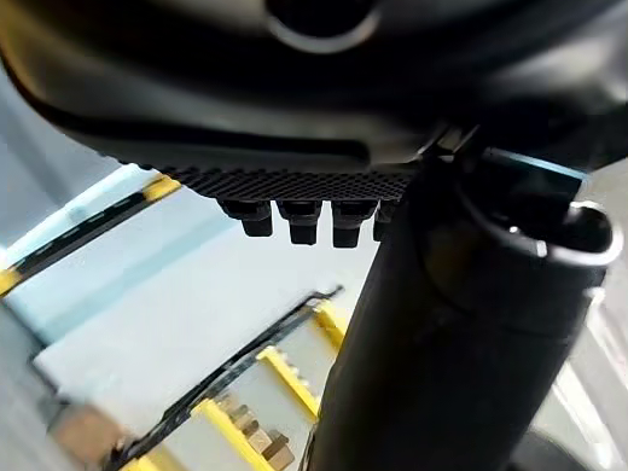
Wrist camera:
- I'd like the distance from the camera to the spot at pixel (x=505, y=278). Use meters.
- 0.061 meters
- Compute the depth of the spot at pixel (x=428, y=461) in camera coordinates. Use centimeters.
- 7.3 centimeters
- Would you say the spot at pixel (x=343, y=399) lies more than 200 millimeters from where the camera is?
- no
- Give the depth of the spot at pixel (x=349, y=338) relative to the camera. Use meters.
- 0.087 meters
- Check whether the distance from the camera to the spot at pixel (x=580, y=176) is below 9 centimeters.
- yes
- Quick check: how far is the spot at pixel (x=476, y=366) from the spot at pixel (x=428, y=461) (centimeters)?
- 2.5 centimeters
